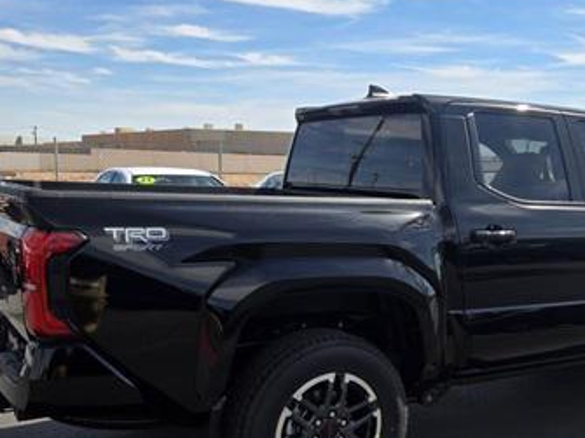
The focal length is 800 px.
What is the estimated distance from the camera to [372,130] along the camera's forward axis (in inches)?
175

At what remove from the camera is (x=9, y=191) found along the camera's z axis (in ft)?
11.3

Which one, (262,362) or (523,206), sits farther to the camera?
(523,206)

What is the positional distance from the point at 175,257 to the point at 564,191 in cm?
228

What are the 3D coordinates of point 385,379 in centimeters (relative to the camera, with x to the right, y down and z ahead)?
(42, 73, 355)

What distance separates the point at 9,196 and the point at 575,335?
2.93 metres

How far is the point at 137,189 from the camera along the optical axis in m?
3.88

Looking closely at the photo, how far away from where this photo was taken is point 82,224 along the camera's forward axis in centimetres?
307

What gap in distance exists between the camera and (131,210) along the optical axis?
315cm

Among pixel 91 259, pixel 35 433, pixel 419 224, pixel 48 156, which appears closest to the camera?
pixel 91 259

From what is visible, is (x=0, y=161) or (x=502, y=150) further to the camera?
(x=0, y=161)

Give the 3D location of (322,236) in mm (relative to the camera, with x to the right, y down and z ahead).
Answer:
(131, 77, 3486)

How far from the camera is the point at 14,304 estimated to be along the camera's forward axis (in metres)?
3.41

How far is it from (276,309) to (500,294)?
1.22 m

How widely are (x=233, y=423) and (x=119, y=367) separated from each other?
0.53 meters

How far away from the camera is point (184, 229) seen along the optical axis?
3.22 metres

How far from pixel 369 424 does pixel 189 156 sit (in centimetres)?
5663

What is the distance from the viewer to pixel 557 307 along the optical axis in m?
4.16

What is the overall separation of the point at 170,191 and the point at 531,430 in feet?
8.66

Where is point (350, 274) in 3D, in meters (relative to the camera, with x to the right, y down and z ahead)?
(0.25, 0.25, 3.49)

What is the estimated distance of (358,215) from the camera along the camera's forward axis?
11.8 feet

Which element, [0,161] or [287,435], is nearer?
[287,435]

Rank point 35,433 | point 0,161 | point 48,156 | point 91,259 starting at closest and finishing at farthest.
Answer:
point 91,259
point 35,433
point 0,161
point 48,156
